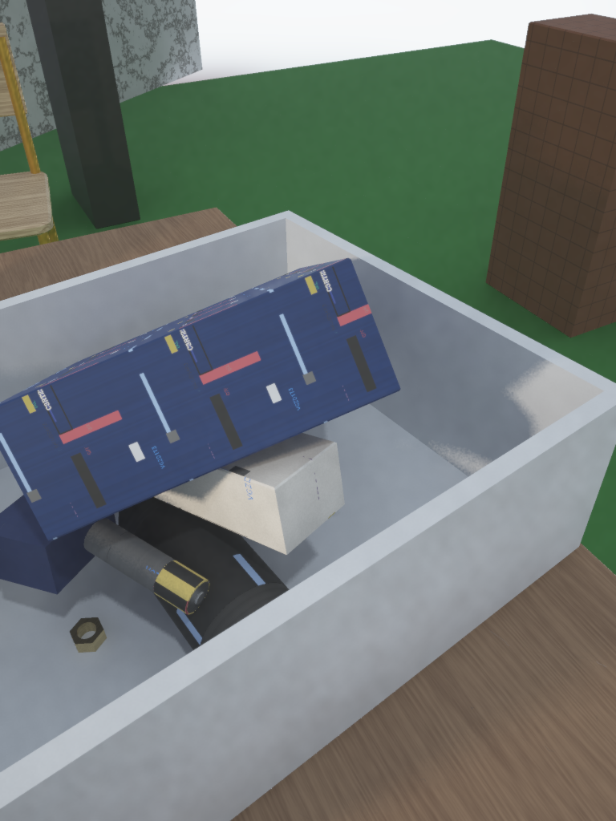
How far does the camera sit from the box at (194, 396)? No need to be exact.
30 cm
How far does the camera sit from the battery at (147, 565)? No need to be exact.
33 cm
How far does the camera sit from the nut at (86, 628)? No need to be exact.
38 cm
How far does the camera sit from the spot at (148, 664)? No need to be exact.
36 cm
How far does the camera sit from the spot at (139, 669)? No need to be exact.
36 cm
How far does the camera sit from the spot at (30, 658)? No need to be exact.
37 cm
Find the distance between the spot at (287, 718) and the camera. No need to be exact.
29 cm
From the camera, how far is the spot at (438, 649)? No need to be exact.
36 cm
